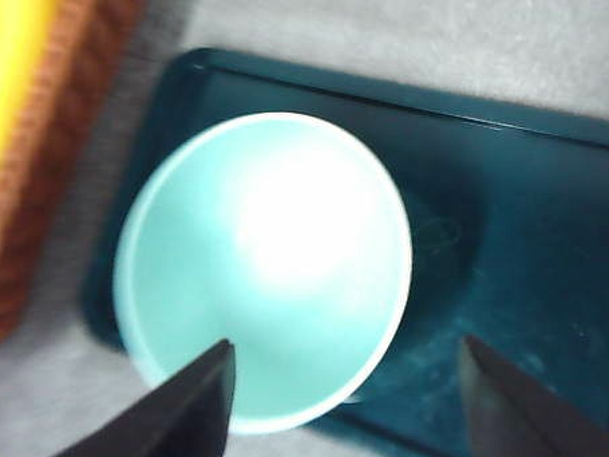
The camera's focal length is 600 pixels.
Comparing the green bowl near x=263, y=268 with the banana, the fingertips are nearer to the green bowl.
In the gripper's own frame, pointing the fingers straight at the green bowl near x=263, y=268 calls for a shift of 1.6 inches to the left and 2.3 inches down.
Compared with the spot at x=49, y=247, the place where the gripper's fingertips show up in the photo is lower.
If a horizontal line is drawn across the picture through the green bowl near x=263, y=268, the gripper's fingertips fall below it.
